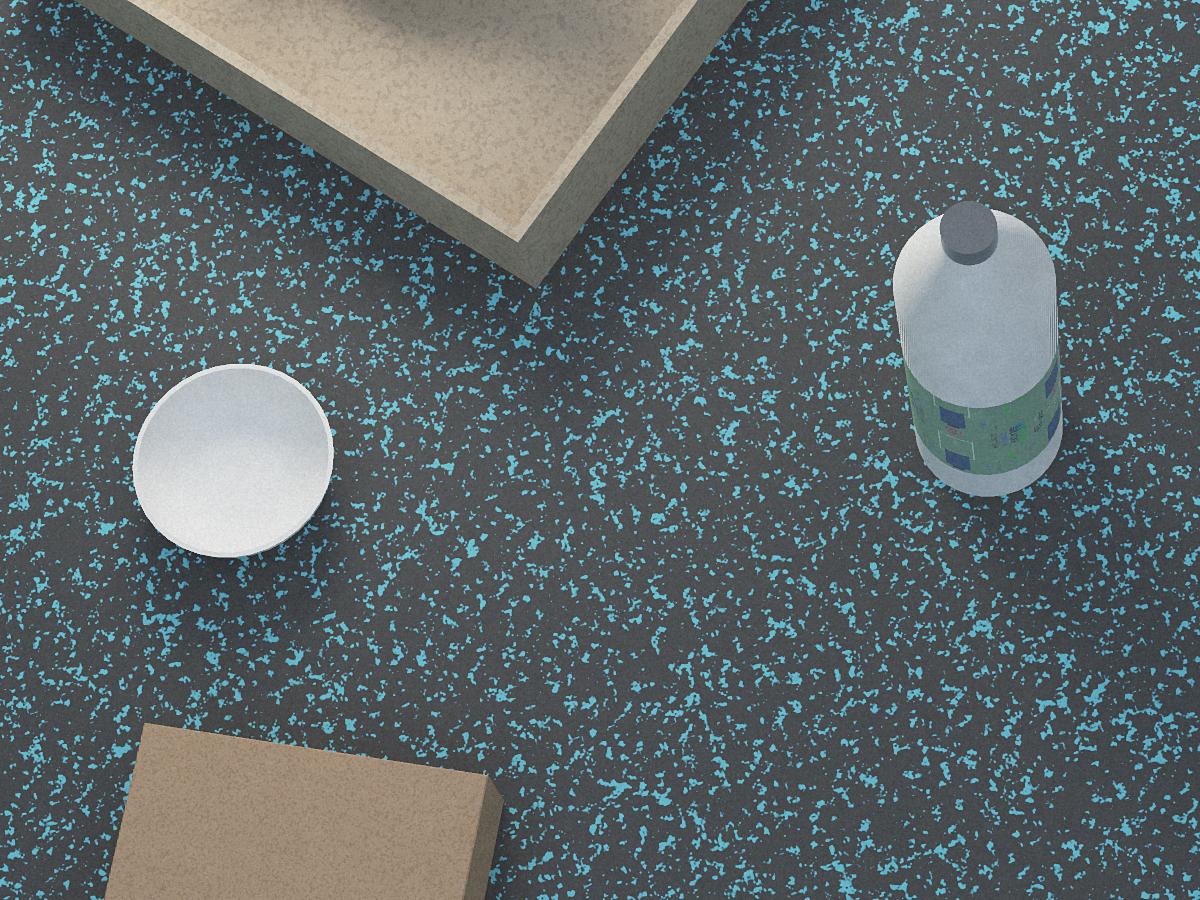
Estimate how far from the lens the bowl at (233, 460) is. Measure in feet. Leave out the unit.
7.7
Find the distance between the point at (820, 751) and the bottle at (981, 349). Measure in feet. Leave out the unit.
1.0
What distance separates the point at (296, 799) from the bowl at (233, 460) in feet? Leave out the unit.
0.8
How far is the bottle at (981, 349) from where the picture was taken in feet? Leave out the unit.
6.7
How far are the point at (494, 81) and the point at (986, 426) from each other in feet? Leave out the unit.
1.4
